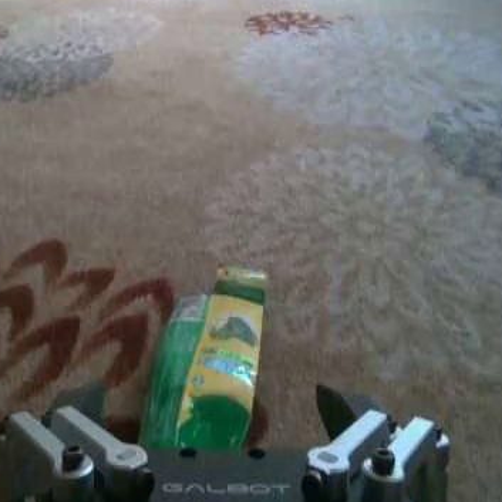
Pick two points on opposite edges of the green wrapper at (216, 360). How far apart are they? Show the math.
Actual span ≈ 6.8 cm
Edges: (157, 352), (259, 366)
Apparent span = √((259 − 157)² + (366 − 352)²) = 103 px
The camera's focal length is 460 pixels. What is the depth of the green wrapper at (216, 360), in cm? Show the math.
Distance = focal length × actual span / apparent span = 460 × 6.8 / 103 = 30.4 cm
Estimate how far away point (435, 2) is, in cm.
117.1
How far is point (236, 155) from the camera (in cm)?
58.2
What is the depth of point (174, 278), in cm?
40.8
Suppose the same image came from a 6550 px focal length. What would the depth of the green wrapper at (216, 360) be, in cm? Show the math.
Distance = focal length × actual span / apparent span = 6550 × 6.8 / 103 = 432.4 cm
